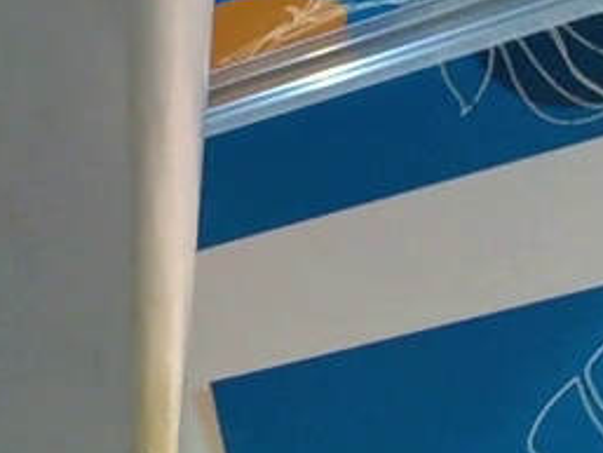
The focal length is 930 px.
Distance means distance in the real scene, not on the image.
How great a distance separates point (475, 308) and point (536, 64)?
0.671ft

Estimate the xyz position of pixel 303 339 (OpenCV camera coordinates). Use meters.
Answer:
(0.000, 0.091, 0.771)

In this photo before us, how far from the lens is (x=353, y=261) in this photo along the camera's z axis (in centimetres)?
77.7

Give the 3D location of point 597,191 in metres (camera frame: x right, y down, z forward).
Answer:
(0.224, -0.028, 0.756)

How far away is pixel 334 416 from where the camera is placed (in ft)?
2.48

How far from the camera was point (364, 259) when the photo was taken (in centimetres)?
77.6

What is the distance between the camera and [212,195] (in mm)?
807

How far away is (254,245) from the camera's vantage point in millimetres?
792

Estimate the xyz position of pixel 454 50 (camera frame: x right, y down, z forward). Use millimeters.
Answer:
(124, -146, 788)

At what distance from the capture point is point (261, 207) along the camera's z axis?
0.80 m

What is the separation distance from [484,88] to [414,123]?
0.205 feet

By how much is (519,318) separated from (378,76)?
226 millimetres

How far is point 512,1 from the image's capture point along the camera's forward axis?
0.76m

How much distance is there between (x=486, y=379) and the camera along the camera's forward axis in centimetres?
74.3

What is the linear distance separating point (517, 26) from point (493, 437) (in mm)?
324

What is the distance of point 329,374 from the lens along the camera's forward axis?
2.500 ft
